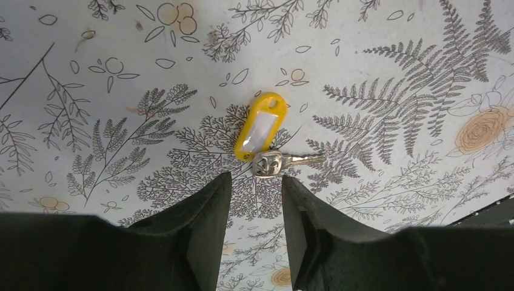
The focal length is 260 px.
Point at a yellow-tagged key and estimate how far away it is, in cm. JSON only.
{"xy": [268, 111], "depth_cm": 15.3}
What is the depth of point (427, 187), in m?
0.23
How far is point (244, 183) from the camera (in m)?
0.19
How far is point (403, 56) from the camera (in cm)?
15.0
